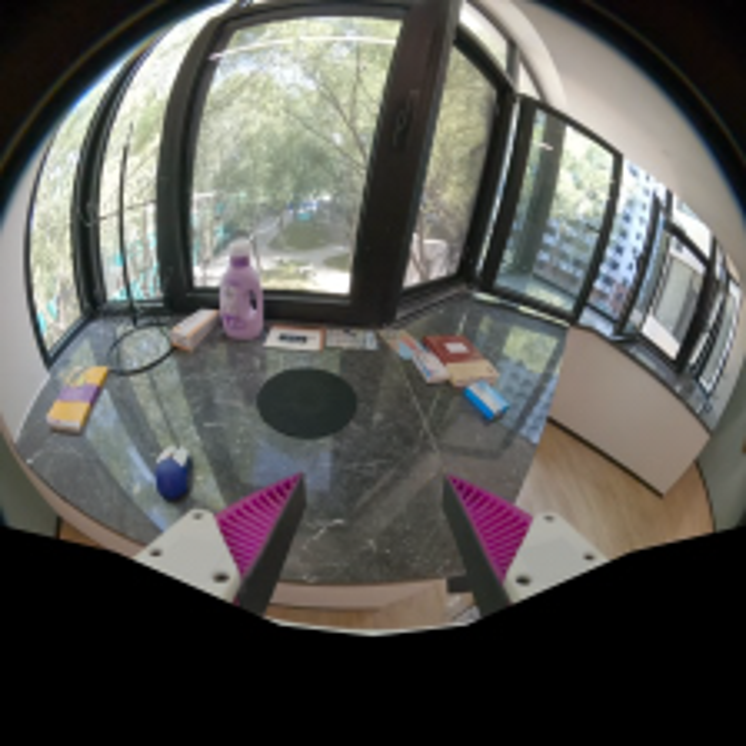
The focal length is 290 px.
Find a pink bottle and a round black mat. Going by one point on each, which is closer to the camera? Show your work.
Pink bottle: pixel (241, 294), depth ≈ 68.6 cm
Round black mat: pixel (304, 404), depth ≈ 61.2 cm
Comparison: 61.2 < 68.6
Closer: round black mat
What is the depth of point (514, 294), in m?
1.34
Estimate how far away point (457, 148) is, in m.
0.81
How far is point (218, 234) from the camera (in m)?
0.71
